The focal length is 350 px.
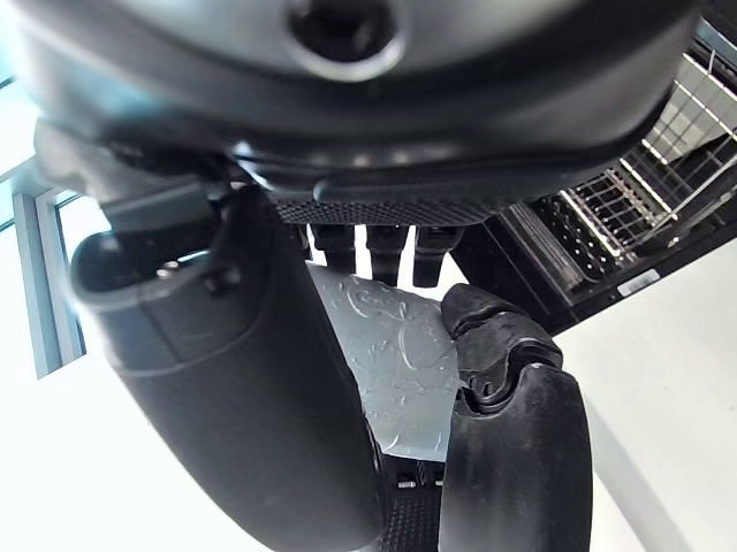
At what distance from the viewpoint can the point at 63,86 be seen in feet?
0.132

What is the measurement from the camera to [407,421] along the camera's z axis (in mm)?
103

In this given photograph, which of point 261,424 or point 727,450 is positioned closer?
point 261,424

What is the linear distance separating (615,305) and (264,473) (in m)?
0.515

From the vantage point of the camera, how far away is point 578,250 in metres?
0.494

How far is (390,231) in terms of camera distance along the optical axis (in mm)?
123

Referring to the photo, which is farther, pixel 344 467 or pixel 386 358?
pixel 386 358

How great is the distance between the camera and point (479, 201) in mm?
65

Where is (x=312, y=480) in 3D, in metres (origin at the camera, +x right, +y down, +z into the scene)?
(-0.011, 0.040, 0.073)

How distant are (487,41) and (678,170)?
0.636m

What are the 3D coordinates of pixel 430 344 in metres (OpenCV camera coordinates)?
(0.020, 0.018, 0.113)

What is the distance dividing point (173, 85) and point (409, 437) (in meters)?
0.099

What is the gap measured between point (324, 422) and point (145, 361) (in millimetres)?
35

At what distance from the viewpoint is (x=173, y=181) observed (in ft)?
0.158

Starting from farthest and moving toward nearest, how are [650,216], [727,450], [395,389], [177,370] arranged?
[650,216] → [727,450] → [395,389] → [177,370]

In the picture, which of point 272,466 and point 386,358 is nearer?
point 272,466

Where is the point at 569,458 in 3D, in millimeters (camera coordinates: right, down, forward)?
(50, 42, 86)

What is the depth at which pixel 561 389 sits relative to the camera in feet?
0.290

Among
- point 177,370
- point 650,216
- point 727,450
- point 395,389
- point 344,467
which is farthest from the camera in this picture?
point 650,216

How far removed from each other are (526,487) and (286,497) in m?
0.057

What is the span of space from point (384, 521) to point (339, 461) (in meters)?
0.031

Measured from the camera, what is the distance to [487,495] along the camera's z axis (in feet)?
0.293

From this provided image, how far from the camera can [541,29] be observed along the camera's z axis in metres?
0.040
